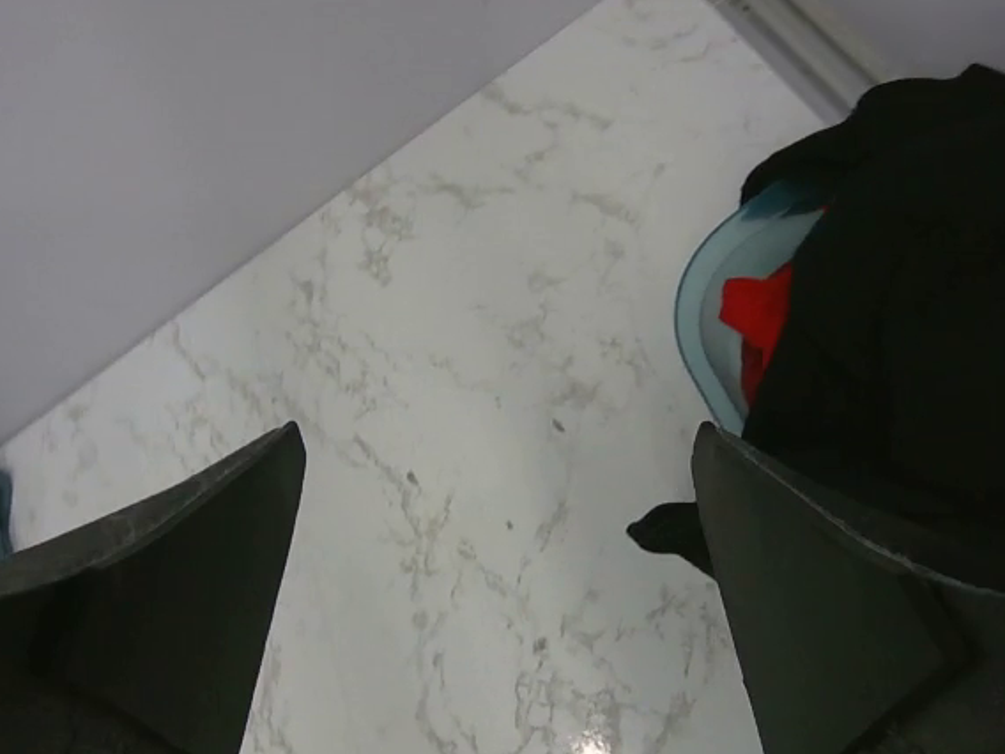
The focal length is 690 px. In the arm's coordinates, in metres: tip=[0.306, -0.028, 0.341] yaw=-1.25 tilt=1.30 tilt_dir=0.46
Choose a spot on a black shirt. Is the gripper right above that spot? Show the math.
Black shirt: pixel (935, 312)
Where the gripper would land: (742, 570)
Error right in the picture ≈ 0.117 m
Error up in the picture ≈ 0.095 m
Picture right, in the arm's axes = (cos(yaw), sin(yaw)) = (cos(-1.25), sin(-1.25)) = (0.315, -0.949)
Picture up, in the arm's axes = (-sin(yaw), cos(yaw)) = (0.949, 0.315)
Move = error right × picture right + error up × picture up = 0.117 × (0.315, -0.949) + 0.095 × (0.949, 0.315) = (0.127, -0.081) m
New position = tip + move = (0.306, -0.028) + (0.127, -0.081) = (0.433, -0.109) m
Length of the move = √(0.127² + (-0.081)²) = 0.151 m
Lined up (within 0.02 m)? 0.151 ≥ 0.02, so no
